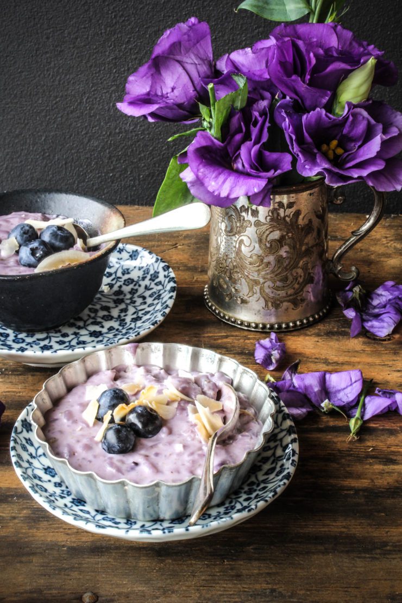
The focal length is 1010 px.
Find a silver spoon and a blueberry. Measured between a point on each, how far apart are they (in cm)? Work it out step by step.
Silver spoon: at (209, 460), depth ~ 49.5 cm
Blueberry: at (144, 421), depth ~ 51.9 cm
Gap in the image plane ~ 3.7 cm
Depth gap = 51.9 - 49.5 = 2.4 cm
Total distance = sqrt(gap in the image plane**2 + depth gap**2) = sqrt(3.7**2 + 2.4**2) = 4.4 cm
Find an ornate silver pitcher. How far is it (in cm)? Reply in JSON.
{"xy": [278, 259], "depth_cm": 65.2}
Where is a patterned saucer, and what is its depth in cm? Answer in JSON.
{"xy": [159, 531], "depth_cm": 47.7}
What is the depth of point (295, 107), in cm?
60.7
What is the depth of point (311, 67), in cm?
58.5
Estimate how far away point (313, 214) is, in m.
0.648
